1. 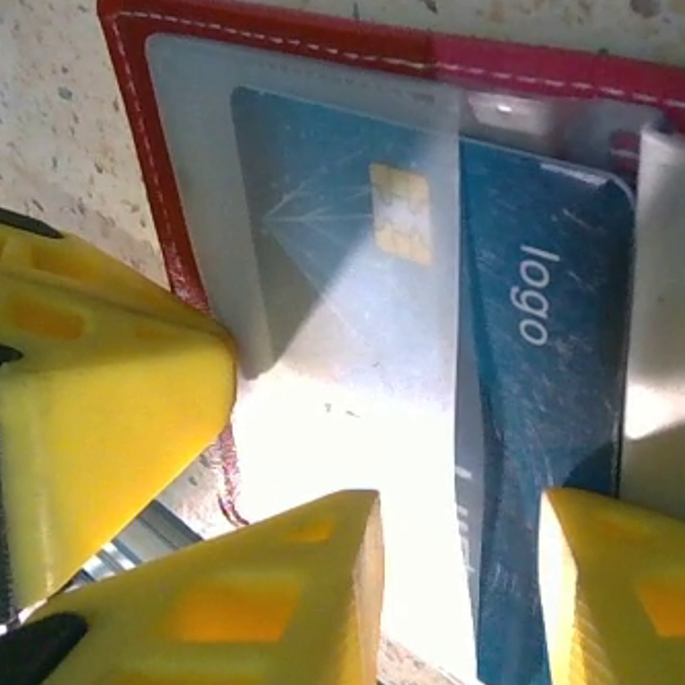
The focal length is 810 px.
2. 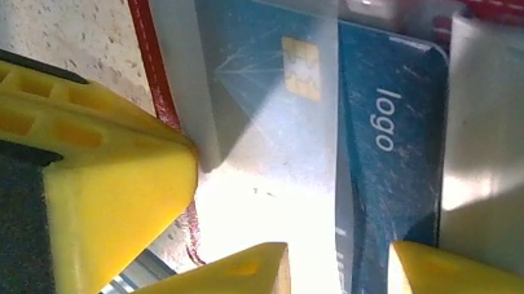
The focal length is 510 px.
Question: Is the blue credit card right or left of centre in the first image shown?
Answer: right

